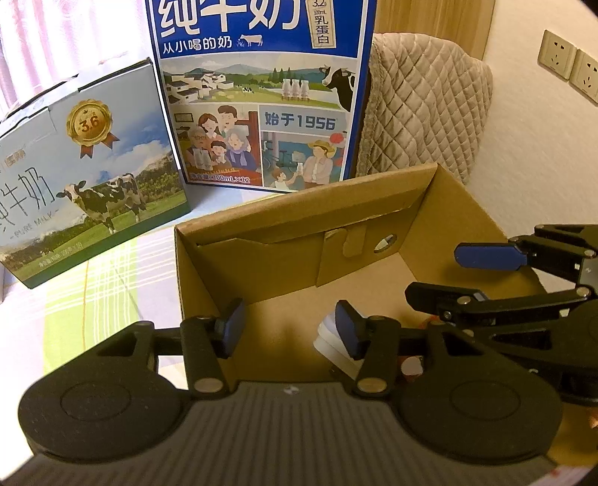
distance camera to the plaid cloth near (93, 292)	0.264 metres
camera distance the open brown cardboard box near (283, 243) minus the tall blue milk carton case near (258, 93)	-0.053 metres
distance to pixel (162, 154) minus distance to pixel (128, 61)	0.073 metres
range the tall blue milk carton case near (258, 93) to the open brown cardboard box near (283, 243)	0.164 metres
